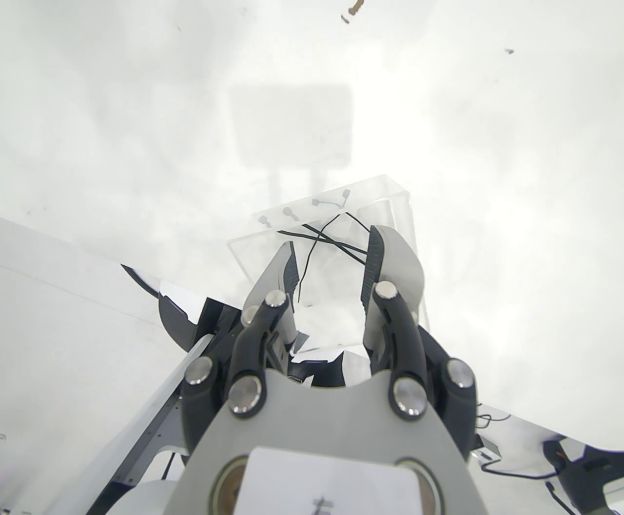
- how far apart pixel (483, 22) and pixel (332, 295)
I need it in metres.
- 0.180 meters
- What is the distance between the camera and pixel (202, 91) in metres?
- 0.119 meters
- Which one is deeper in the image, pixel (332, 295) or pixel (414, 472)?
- pixel (332, 295)
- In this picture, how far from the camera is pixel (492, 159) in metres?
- 0.128 meters
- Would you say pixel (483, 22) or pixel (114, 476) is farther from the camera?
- pixel (114, 476)
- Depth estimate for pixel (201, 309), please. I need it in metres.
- 0.604 meters
